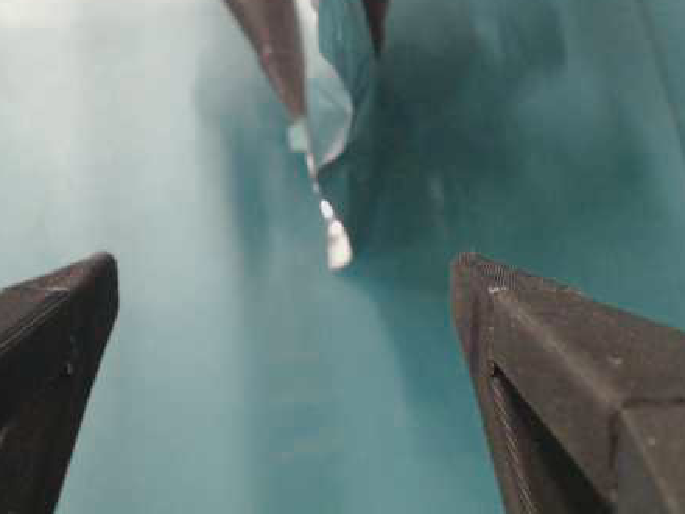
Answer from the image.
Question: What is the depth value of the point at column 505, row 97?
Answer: 0.417 meters

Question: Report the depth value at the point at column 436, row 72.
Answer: 0.423 meters

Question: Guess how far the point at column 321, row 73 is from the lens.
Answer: 0.292 meters

